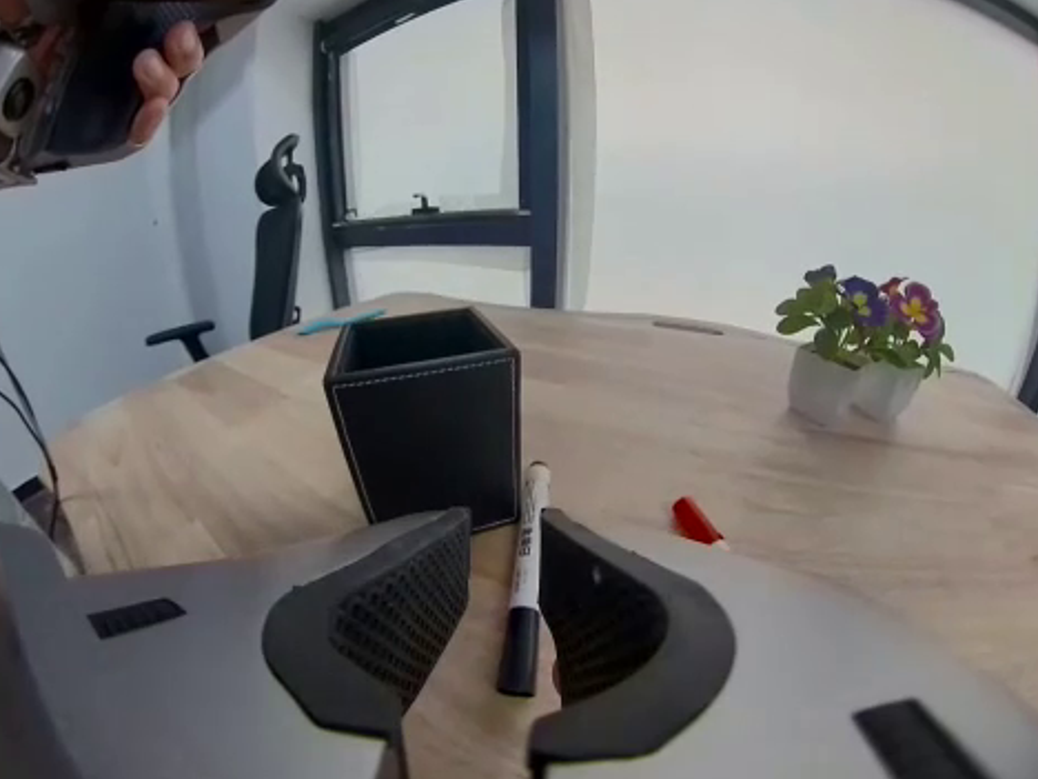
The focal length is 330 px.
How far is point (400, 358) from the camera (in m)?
0.214
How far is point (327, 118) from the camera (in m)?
1.058
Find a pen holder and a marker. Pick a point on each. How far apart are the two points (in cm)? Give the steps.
Pen holder: pixel (424, 389), depth ≈ 14.1 cm
Marker: pixel (522, 620), depth ≈ 12.4 cm
Difference in the image plane ≈ 11.1 cm
Depth difference = 14.1 - 12.4 = 1.7 cm
Distance = √(difference in the image plane² + depth difference²) = √(11.1² + 1.7²) = 11.2 cm
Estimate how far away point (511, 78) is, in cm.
81.0
